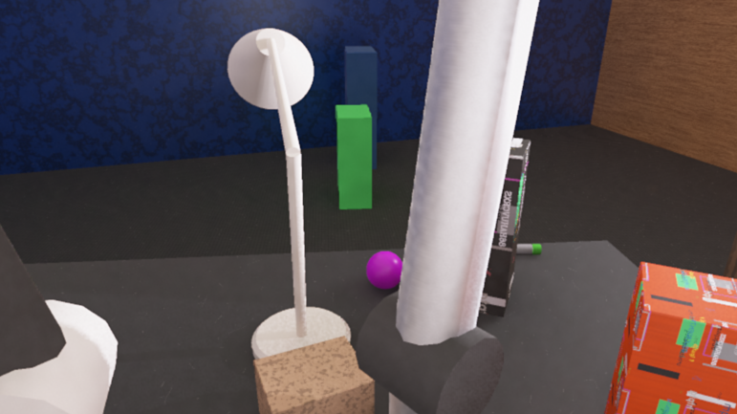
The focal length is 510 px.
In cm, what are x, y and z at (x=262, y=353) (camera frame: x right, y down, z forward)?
(-11.3, 15.6, 54.2)

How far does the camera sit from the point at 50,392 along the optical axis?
28.9cm

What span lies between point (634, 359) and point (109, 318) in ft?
1.93

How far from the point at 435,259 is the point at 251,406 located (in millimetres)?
285

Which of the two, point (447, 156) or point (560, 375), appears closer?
point (447, 156)

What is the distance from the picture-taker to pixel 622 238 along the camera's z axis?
2407 mm

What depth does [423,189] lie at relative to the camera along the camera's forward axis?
1.035 ft

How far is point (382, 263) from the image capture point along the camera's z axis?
66.5 cm

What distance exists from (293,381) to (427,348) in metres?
0.16

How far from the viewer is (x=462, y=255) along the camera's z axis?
31.6cm

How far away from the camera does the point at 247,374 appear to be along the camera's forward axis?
0.54m

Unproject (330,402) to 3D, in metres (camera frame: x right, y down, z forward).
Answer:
(-0.032, 0.164, 0.425)

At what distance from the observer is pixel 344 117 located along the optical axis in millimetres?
2550

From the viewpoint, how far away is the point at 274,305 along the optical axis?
0.66 m

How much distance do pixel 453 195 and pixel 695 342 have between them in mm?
151
